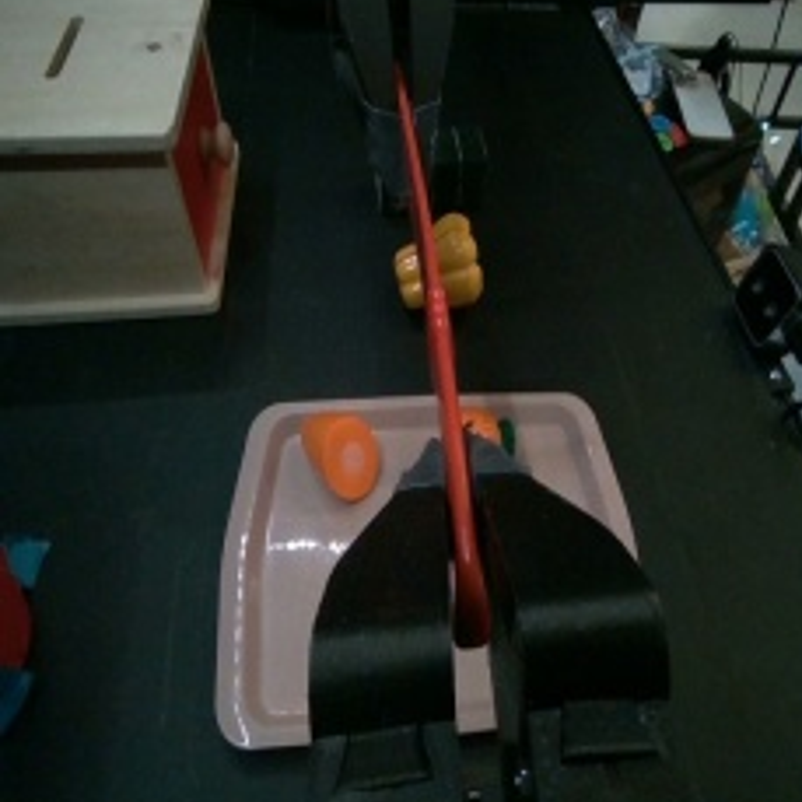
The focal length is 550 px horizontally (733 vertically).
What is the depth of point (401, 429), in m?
0.355
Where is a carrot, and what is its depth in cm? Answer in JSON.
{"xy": [344, 450], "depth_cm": 33.0}
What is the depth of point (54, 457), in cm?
33.2
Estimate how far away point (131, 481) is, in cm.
32.7
